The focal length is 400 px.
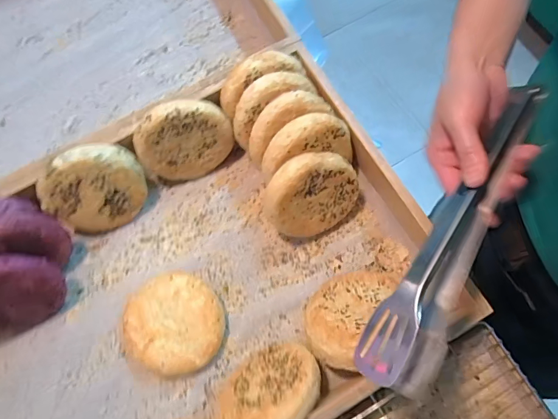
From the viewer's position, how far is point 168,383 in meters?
0.50

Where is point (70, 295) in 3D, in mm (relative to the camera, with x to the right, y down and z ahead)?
(-263, 109, 537)

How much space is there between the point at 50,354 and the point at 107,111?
34.0 cm

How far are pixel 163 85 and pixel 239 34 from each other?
14.5 centimetres

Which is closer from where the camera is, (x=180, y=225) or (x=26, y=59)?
(x=180, y=225)

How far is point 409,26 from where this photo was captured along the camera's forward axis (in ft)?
5.29

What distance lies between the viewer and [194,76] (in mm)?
625

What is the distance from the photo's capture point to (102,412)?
49.1 centimetres

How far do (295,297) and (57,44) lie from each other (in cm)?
56.7

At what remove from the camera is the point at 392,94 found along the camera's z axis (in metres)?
1.51

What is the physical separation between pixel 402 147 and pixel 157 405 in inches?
46.75

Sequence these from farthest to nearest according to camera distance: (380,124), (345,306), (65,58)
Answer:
(380,124), (65,58), (345,306)

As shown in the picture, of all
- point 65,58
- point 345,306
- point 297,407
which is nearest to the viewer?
point 297,407

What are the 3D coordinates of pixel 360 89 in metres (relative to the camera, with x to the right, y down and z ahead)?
(0.318, -0.464, 1.520)

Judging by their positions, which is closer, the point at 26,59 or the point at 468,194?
the point at 468,194

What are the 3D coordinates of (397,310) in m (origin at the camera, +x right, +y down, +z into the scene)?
(0.090, 0.076, 0.299)

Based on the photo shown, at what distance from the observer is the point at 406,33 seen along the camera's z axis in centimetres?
161.1

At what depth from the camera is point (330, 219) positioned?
501mm

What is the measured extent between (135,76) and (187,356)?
1.374 feet

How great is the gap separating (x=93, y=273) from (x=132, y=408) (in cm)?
17.3

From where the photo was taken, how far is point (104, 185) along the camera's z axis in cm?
49.9

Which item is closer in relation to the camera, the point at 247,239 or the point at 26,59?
the point at 247,239

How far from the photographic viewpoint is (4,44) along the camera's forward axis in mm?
692
